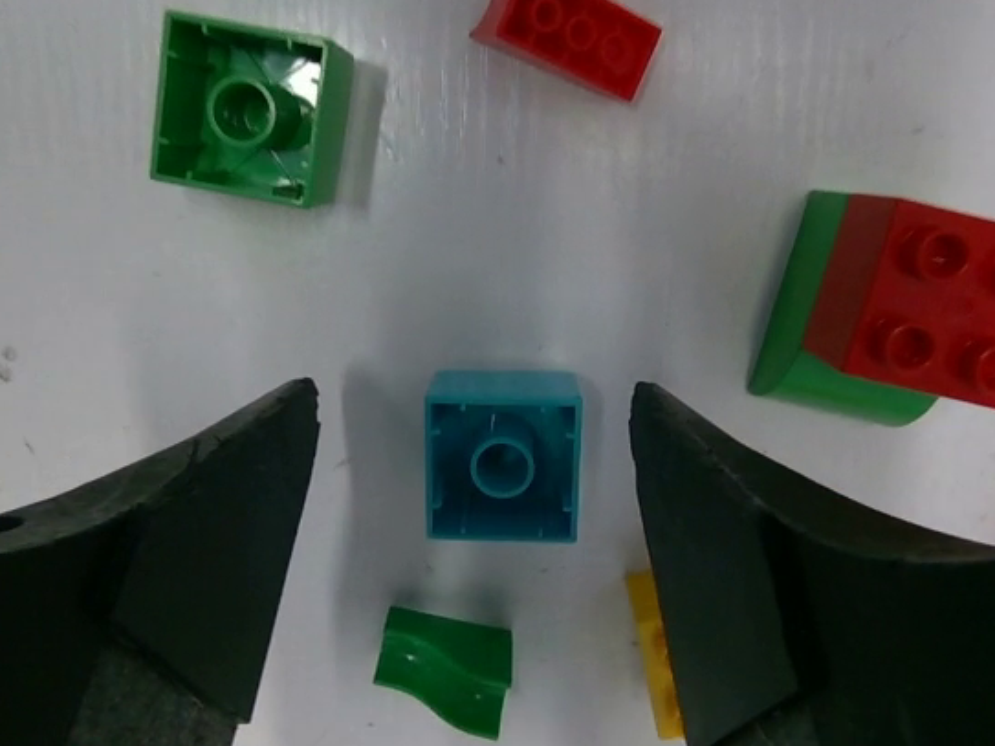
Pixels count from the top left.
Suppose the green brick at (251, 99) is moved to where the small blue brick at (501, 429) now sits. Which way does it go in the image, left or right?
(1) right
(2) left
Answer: (1) right
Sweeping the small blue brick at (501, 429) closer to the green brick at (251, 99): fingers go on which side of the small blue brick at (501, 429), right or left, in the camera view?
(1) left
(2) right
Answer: (2) right
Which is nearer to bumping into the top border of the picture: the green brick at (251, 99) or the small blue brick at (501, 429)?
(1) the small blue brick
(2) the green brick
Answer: (2) the green brick
